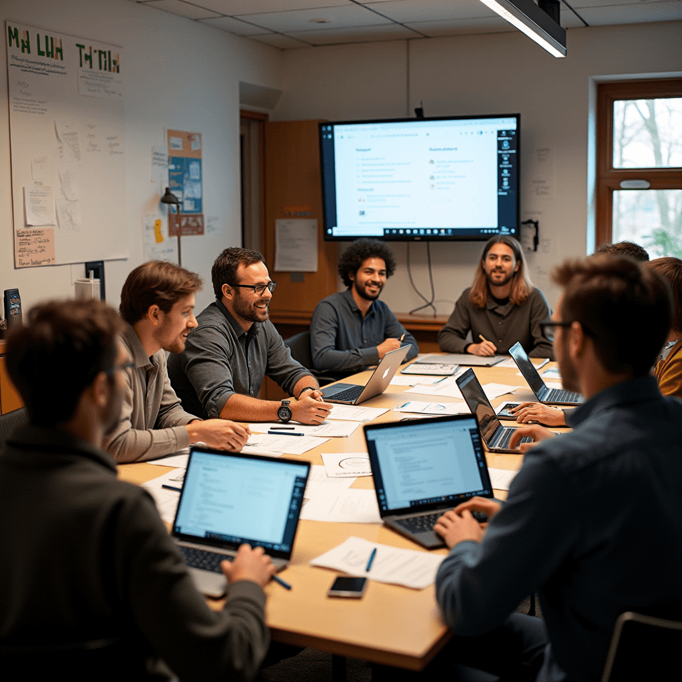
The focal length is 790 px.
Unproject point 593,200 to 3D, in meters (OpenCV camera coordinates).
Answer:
(1.71, -0.95, 5.32)

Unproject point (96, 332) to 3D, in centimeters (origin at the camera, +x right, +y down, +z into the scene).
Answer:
(-36, -1, 117)

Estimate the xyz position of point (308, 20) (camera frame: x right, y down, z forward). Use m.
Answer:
(-0.20, -1.97, 4.84)

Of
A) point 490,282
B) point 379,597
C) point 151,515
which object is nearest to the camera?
point 151,515

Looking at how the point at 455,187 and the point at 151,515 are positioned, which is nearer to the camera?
the point at 151,515

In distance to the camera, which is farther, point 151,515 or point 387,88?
point 387,88

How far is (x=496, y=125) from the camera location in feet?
16.5

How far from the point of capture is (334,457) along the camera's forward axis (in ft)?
7.66

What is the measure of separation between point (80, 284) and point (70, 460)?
2837 mm

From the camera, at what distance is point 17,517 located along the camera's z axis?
1.14 m

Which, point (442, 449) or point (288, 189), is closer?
point (442, 449)

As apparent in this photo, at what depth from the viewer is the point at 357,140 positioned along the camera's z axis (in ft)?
17.6

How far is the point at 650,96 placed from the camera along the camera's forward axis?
514 centimetres

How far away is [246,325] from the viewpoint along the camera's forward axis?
317 cm

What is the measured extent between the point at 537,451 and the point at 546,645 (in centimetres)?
63

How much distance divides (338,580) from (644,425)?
64 cm

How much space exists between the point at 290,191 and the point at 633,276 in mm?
4677

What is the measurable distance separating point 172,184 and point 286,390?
186cm

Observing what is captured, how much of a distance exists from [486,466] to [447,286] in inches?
150

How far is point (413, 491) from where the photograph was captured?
1.82 m

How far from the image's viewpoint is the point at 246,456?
1.62 metres

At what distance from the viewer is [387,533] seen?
1768 mm

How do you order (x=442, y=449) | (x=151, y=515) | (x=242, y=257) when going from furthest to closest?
(x=242, y=257), (x=442, y=449), (x=151, y=515)
